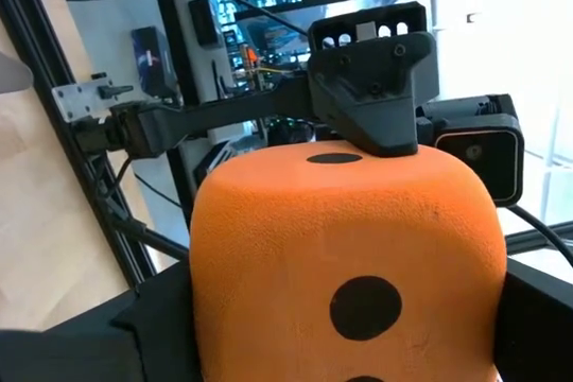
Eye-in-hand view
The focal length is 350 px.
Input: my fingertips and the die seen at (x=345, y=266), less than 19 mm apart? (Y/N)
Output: N
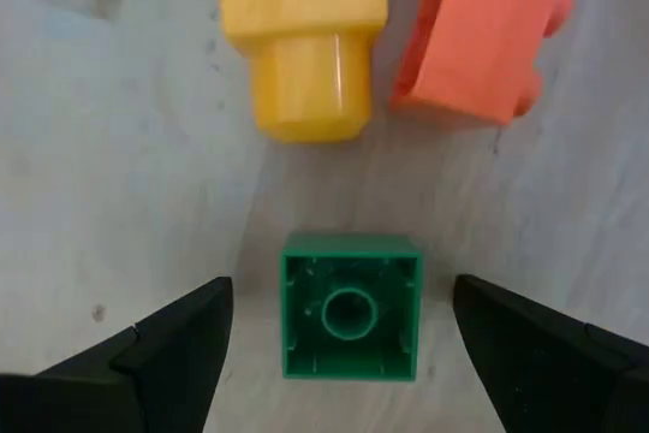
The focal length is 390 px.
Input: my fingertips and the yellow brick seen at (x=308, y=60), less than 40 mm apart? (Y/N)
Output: N
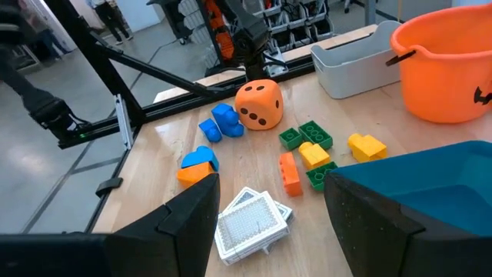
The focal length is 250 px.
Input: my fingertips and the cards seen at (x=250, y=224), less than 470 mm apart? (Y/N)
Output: Y
